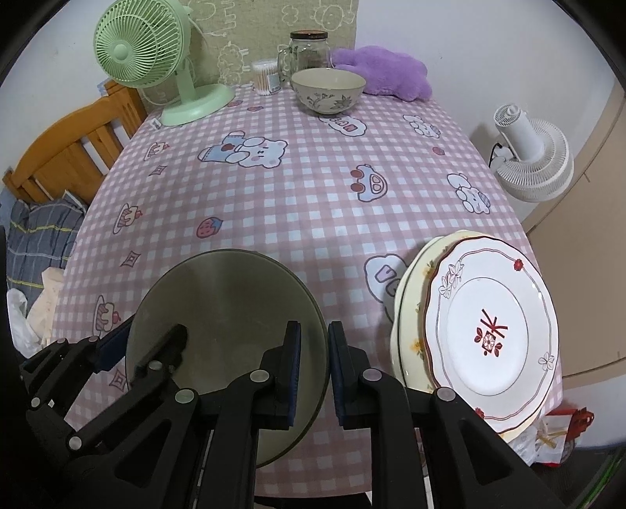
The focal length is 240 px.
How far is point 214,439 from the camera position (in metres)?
0.048

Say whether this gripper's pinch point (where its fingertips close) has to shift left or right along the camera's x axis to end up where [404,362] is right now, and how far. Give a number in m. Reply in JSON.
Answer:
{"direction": "right", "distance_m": 0.065}

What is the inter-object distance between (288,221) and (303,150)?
0.419 ft

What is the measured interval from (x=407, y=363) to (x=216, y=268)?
14.5cm

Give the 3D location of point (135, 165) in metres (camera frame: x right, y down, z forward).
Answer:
(-0.311, -0.184, 0.315)

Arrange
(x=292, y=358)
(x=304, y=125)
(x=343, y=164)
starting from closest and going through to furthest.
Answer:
(x=292, y=358) < (x=343, y=164) < (x=304, y=125)

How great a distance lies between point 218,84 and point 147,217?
1.277ft

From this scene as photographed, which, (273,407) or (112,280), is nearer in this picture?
(273,407)

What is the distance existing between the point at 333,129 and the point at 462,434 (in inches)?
15.51

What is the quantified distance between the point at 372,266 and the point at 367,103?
14.23 inches

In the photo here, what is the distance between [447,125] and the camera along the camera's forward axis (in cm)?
37.0

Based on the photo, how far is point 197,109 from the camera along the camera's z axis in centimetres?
35.8

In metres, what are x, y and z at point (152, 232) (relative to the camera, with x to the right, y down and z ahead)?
(-0.196, -0.044, 0.248)

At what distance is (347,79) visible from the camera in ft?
1.077

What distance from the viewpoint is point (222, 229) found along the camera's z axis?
249 mm

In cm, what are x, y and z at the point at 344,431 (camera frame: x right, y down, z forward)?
(2.7, 13.4, 16.4)

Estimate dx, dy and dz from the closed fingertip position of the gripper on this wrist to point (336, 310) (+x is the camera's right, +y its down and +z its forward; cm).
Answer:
(2.2, 0.1, 8.2)

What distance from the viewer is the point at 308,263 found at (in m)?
0.231

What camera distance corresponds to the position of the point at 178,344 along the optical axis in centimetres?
13.1

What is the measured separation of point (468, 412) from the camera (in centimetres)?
5.4

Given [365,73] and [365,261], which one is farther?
[365,73]

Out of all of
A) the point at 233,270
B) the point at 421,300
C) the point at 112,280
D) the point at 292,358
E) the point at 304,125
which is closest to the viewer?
the point at 292,358

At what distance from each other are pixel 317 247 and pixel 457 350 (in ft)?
0.537

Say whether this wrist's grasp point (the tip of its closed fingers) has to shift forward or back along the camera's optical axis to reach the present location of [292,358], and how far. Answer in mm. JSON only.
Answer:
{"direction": "back", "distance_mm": 40}

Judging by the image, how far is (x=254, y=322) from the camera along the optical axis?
6.14 inches

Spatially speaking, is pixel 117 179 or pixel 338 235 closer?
pixel 338 235

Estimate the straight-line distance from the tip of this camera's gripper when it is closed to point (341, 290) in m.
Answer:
0.095
